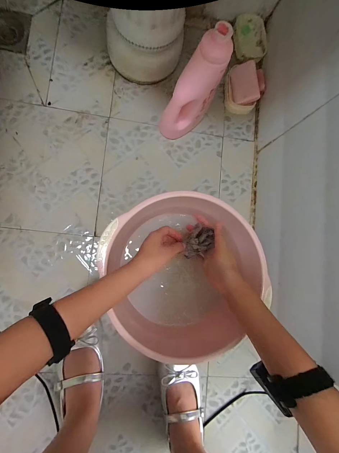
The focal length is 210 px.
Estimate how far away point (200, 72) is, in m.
0.401
